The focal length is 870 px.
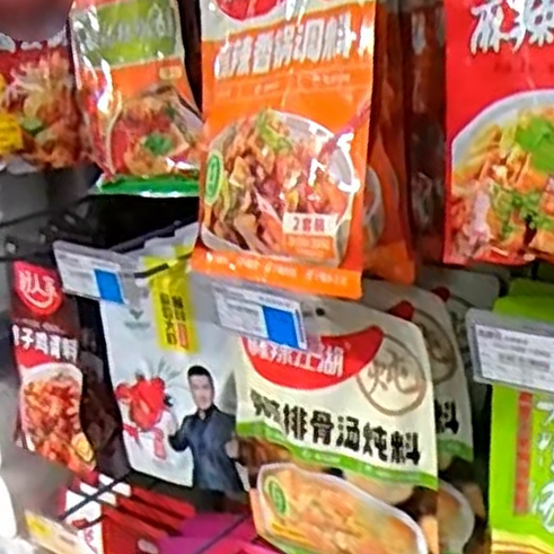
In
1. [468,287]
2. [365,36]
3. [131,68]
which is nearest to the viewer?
[365,36]

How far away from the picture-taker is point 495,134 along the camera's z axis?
0.52m

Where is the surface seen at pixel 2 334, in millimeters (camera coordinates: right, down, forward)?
(-296, 62, 958)

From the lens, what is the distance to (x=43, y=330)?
34.73 inches

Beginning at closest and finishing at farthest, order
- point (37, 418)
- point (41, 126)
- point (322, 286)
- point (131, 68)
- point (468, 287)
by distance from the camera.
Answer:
point (322, 286) → point (468, 287) → point (131, 68) → point (41, 126) → point (37, 418)

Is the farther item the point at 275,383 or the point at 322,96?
the point at 275,383

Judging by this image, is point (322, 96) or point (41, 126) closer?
point (322, 96)

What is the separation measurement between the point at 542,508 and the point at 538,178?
9.87 inches

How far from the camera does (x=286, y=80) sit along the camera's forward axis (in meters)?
0.59

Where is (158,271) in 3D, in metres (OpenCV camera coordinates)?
(-0.104, -0.005, 0.775)

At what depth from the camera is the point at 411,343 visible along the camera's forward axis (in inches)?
23.73

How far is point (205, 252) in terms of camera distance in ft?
2.23

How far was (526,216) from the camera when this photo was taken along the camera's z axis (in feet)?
1.65

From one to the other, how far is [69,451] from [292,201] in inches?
18.23

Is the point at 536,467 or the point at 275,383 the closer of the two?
the point at 536,467

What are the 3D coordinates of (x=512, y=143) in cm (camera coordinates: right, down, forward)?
(13.7, -7.7, 50.3)

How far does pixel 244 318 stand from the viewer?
0.63 m

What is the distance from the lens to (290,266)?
592mm

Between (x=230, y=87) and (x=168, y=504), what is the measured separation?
0.52m

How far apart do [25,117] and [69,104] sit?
42mm

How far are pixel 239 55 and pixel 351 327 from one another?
0.703 feet

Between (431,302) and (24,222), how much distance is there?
0.47 metres

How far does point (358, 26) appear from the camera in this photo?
1.756 feet
